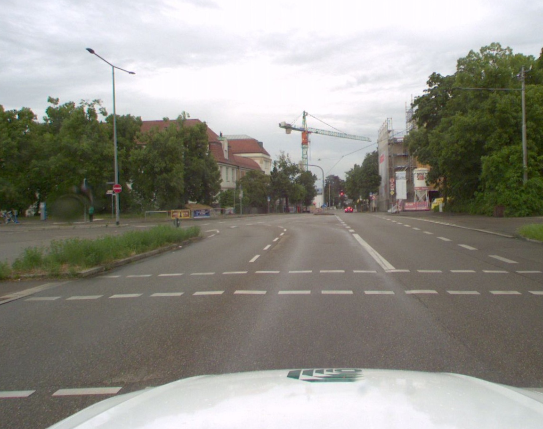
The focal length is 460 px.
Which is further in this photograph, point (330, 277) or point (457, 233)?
point (457, 233)

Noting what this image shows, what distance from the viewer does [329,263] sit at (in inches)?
424

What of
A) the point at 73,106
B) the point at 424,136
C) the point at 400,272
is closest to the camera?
the point at 400,272

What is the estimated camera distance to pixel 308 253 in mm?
13009

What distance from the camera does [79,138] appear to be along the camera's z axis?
173 feet

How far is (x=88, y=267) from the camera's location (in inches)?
435

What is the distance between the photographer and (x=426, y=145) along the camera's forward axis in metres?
47.2

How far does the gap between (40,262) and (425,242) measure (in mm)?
11809

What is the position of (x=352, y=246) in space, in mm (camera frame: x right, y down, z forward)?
(2672, 1019, 14683)

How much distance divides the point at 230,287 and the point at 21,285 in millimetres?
4650

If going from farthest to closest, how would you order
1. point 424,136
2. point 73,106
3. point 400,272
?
point 73,106, point 424,136, point 400,272

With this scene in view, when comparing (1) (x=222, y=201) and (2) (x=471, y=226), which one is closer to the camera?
(2) (x=471, y=226)

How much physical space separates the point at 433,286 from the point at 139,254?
9038mm

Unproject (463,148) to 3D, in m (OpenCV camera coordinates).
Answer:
(15.88, -5.32, 35.84)

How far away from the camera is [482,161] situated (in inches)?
1434

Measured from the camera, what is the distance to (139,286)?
8.74 m

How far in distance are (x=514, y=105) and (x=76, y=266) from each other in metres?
35.8

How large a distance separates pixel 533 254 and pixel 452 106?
3140 cm

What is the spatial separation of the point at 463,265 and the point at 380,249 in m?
3.67

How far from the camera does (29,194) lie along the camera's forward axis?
63.8 meters

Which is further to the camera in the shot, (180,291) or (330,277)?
(330,277)

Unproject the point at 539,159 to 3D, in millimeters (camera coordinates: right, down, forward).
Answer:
(23782, -4801, 37994)

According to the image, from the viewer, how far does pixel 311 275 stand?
911 centimetres
